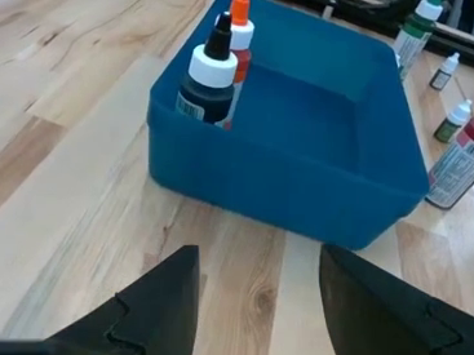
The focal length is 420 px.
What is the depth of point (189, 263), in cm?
9.2
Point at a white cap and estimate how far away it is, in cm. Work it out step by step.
Pixel: (212, 71)
Edges: (191, 60), (234, 74)
Apparent size = √((234 - 191)² + (74 - 60)²) = 45 px
Physical size ≈ 2.6 cm
Depth = focal length × physical size / apparent size = 420 × 2.6 / 45 = 24.3 cm
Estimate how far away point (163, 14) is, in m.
0.507
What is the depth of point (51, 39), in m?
0.400
